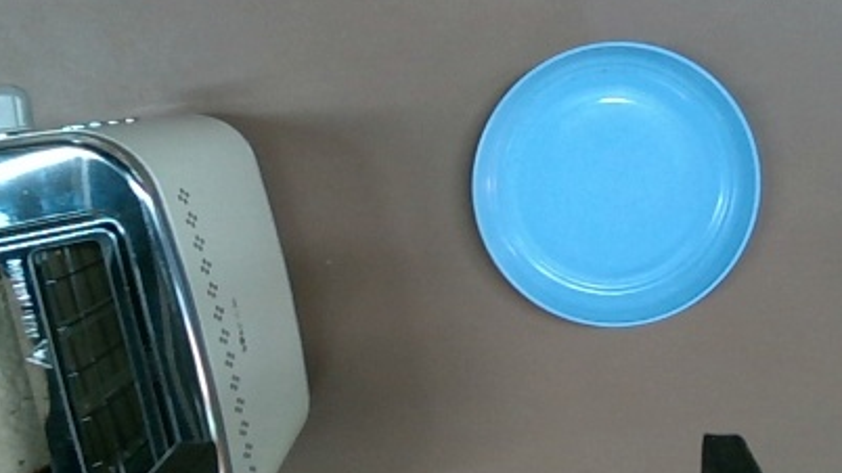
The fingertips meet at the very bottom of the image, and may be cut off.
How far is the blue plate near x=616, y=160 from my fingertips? 17 in
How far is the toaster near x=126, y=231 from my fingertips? 12 in
